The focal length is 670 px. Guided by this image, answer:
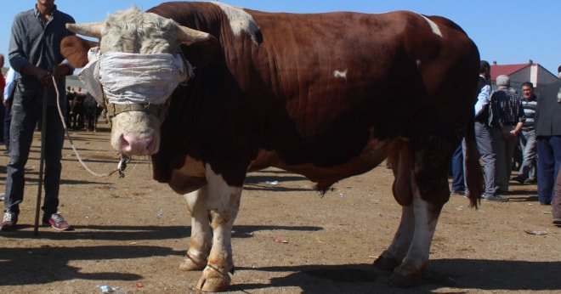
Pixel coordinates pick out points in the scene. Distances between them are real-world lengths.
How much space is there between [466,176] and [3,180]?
24.8ft

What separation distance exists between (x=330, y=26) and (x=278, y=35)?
19.4 inches

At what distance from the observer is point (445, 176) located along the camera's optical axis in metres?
5.75

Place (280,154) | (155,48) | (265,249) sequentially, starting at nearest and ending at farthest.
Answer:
(155,48) → (280,154) → (265,249)

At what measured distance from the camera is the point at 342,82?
535cm

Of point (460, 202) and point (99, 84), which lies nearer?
point (99, 84)

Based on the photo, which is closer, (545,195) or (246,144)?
(246,144)

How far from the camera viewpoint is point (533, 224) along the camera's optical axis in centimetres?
887

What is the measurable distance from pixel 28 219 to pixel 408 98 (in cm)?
433

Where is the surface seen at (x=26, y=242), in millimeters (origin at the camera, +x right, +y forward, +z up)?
(-2355, 6188, -888)

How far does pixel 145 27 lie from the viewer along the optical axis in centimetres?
446

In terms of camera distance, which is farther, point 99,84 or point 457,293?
point 457,293

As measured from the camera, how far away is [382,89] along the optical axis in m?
5.48

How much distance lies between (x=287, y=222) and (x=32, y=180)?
496 centimetres

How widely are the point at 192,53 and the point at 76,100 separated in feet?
78.0

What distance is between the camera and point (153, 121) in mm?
4383

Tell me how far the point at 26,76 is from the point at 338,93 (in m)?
3.20

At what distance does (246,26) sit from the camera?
5.20 m

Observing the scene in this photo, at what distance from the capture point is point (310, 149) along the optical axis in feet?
17.5

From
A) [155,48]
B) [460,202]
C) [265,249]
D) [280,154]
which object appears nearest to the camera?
[155,48]

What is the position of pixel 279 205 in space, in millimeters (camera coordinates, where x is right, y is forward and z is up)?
(-18, 9266, -809)

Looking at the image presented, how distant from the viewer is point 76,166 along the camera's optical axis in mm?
13445

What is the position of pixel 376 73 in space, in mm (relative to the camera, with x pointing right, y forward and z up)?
(790, 5461, 602)
